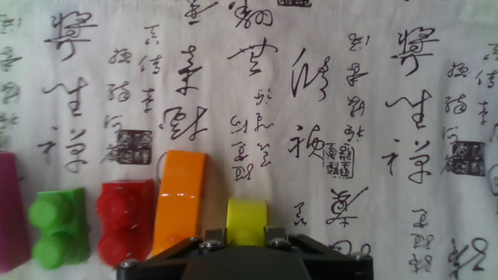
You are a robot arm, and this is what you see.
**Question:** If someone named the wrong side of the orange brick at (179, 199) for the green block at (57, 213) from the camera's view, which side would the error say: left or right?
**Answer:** right

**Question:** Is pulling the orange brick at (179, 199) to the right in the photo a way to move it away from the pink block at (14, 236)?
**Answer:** yes

